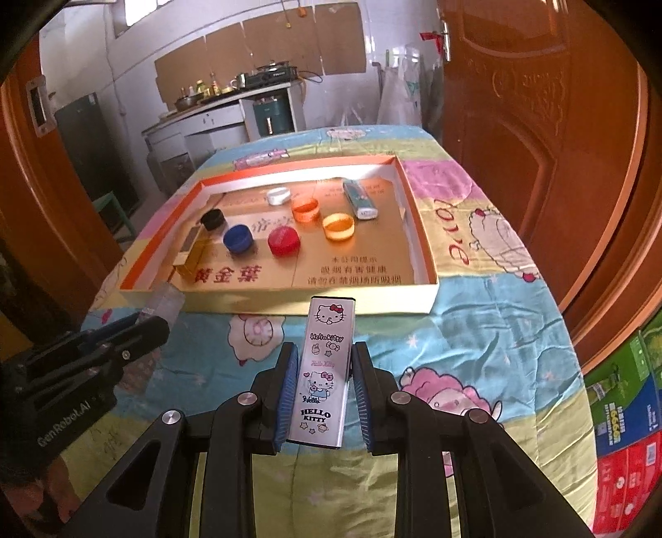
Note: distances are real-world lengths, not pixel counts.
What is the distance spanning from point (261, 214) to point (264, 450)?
26.4 cm

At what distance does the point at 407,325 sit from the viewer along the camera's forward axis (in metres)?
0.174

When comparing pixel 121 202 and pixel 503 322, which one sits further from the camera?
pixel 121 202

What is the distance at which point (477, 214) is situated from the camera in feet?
0.845

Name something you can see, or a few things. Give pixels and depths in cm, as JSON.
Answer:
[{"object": "Hello Kitty box", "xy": [325, 373], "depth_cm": 11.3}]

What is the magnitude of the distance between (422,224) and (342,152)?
28.5cm

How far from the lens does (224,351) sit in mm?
183

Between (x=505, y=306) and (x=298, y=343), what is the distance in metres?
0.171

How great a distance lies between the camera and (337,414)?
10.3 centimetres

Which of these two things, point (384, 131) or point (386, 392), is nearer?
point (386, 392)

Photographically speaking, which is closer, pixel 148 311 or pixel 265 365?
pixel 148 311

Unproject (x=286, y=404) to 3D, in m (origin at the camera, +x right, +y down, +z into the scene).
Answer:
(-0.015, 0.045, 0.086)

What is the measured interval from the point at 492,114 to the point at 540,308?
2.151 feet

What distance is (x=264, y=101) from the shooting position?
1.364 meters

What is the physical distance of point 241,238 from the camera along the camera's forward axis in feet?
0.804

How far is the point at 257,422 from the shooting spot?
0.236 ft

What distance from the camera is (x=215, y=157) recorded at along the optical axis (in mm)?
549

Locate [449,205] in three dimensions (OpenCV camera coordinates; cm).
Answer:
(14.8, -9.5, 27.3)
